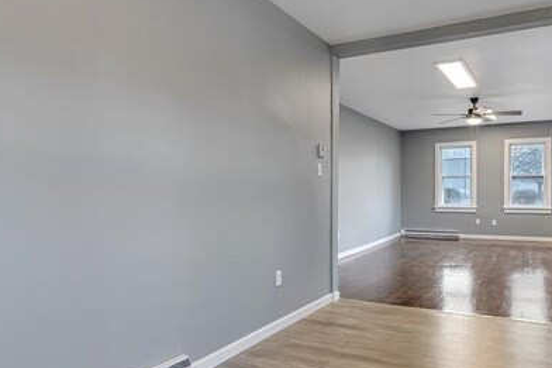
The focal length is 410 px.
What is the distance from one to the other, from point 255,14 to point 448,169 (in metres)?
7.12

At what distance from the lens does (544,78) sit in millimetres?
4831

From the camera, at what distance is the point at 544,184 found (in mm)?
7756

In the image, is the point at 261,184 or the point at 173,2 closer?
the point at 173,2

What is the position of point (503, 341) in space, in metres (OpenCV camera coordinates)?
(1.60, 1.11, 2.70)

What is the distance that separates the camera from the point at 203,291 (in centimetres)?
255

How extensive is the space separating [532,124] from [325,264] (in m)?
6.47

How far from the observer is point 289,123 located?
132 inches

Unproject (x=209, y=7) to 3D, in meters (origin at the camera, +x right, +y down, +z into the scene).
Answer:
(-0.39, -1.07, 2.61)

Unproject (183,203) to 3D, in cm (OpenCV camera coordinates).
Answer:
(-50, 11, 242)

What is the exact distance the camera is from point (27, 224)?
1.75 metres

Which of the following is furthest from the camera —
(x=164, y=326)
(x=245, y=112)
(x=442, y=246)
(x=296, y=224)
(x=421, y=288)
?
(x=442, y=246)

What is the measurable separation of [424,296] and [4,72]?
12.1 ft

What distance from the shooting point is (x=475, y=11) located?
309 centimetres

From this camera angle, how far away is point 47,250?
5.93 feet

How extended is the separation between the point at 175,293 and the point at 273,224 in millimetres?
1016

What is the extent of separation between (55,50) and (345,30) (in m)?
2.46

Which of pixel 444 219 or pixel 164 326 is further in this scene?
pixel 444 219

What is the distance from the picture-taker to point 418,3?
119 inches

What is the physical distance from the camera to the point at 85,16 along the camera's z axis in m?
1.97

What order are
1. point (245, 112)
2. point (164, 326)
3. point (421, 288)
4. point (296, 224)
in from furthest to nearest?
1. point (421, 288)
2. point (296, 224)
3. point (245, 112)
4. point (164, 326)

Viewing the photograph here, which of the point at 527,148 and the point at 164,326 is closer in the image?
the point at 164,326

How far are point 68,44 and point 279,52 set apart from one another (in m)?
1.68
